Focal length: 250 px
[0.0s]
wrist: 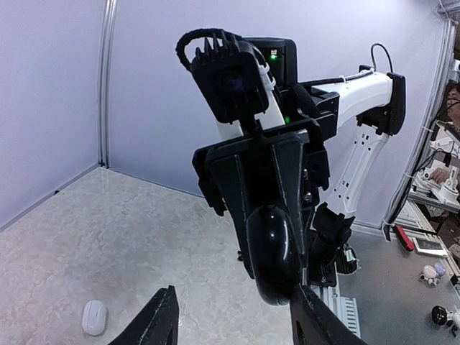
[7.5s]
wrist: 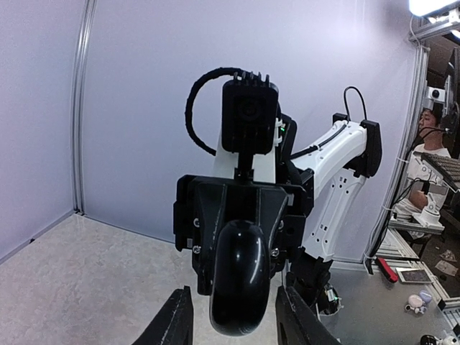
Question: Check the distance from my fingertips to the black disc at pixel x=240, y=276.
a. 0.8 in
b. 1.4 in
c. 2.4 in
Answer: a

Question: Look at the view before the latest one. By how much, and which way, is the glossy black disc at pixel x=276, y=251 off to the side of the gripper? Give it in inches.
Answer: 0.7 in to the right.

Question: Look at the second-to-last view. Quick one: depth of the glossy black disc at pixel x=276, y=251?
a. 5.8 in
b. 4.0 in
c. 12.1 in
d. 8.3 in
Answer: b

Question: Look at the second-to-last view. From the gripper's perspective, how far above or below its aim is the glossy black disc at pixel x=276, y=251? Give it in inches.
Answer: 0.5 in up.

